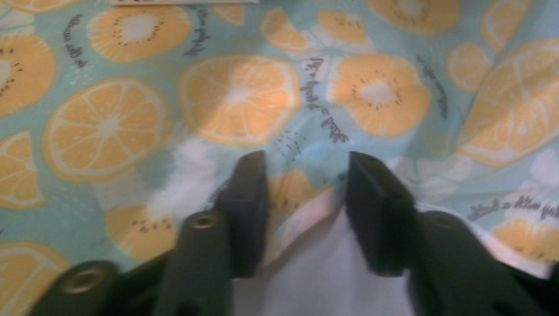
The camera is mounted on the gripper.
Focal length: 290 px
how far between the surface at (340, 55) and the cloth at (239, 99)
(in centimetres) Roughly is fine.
5 centimetres.
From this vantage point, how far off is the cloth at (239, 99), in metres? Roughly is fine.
0.12 metres.
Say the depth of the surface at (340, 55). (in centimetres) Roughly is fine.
14 centimetres.
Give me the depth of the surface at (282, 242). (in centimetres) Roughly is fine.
8 centimetres.
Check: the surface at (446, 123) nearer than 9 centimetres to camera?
No.
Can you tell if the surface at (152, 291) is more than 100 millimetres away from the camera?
No.
